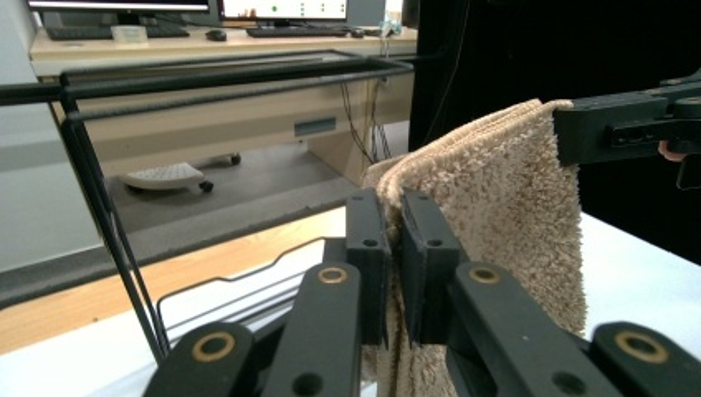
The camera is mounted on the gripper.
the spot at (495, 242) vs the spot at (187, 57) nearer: spot at (495, 242)
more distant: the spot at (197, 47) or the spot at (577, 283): spot at (197, 47)
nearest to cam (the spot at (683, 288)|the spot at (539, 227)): spot at (539, 227)
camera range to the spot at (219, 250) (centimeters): 51.1
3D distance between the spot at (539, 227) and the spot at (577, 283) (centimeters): 4.0
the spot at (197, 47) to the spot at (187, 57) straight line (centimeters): 4.8
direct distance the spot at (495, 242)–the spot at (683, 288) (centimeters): 47.5
